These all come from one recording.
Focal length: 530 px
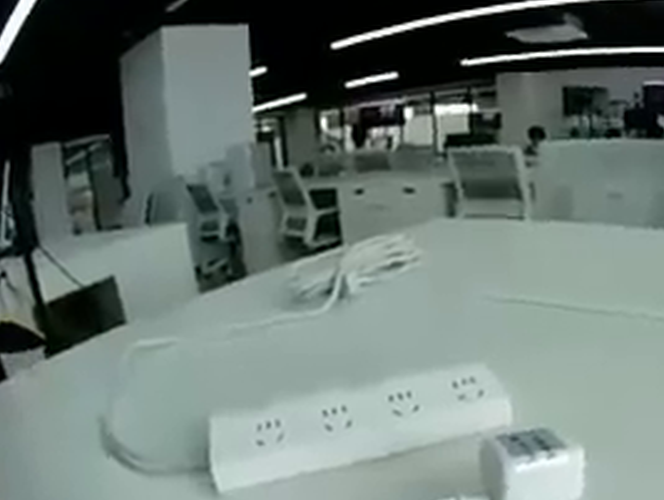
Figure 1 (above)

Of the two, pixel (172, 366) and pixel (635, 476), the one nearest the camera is pixel (635, 476).
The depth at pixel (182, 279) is 2.393 meters.
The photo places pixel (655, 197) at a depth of 1.156 meters.
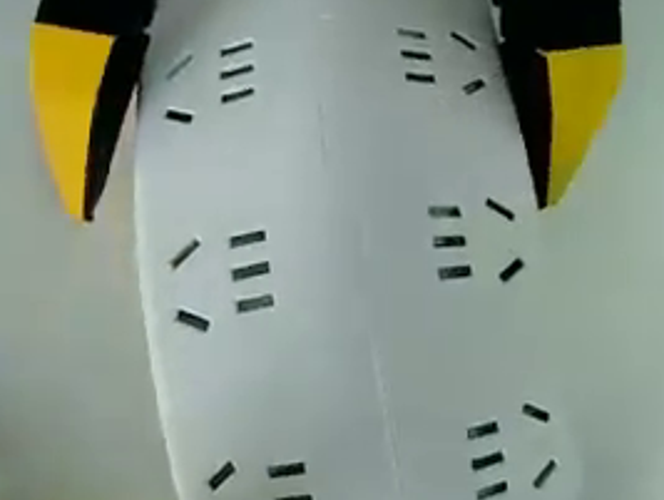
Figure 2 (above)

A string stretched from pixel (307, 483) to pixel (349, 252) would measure 0.044 meters.
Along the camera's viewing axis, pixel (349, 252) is 0.100 meters out.
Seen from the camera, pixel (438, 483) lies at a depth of 0.090 meters.
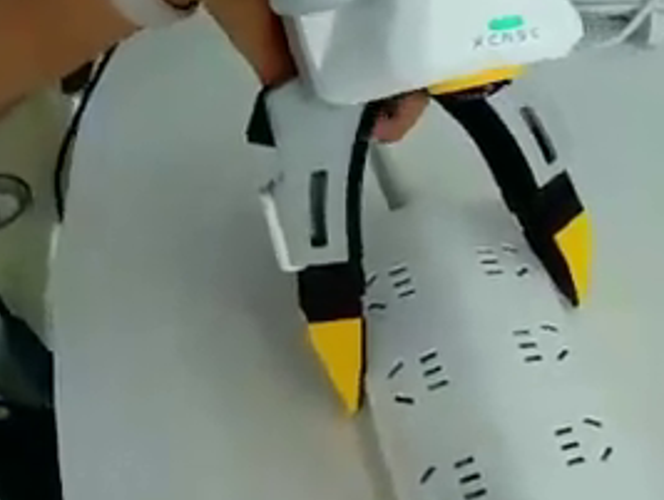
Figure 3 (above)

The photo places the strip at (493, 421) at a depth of 0.179 meters.
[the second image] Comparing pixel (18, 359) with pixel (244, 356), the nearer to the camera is pixel (244, 356).
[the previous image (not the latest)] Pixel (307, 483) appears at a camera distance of 0.091 meters.
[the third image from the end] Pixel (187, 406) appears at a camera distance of 0.450 meters.
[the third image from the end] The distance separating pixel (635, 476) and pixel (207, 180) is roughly 4.753 meters.
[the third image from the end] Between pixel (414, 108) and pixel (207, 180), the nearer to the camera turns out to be pixel (207, 180).
